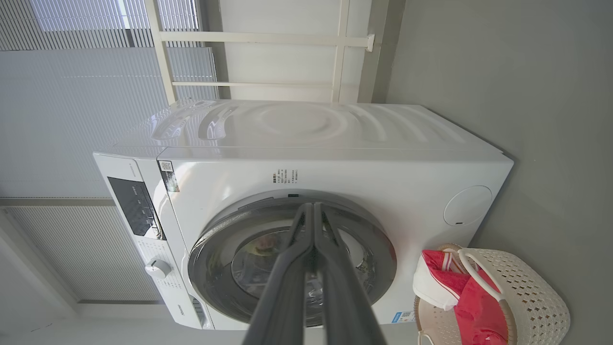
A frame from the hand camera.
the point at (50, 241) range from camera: 138.8 cm
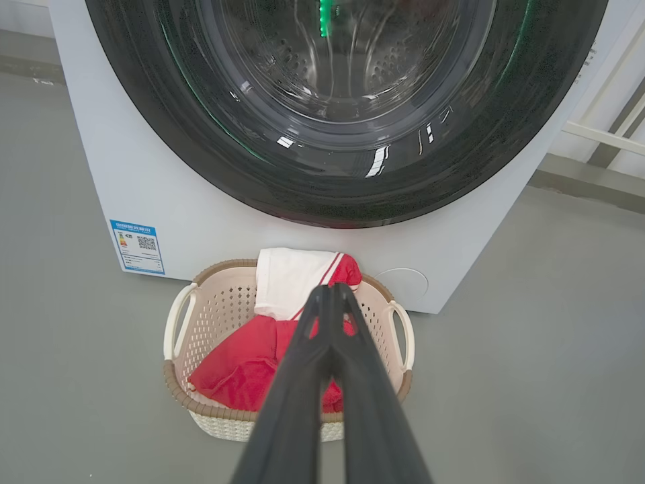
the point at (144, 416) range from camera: 42.8 cm
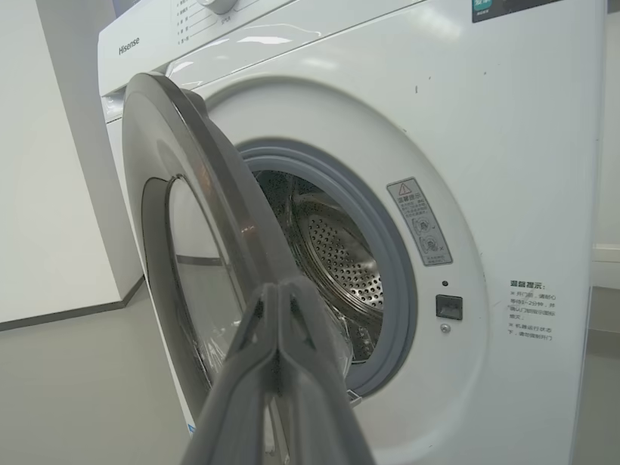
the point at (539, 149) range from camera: 24.9 cm
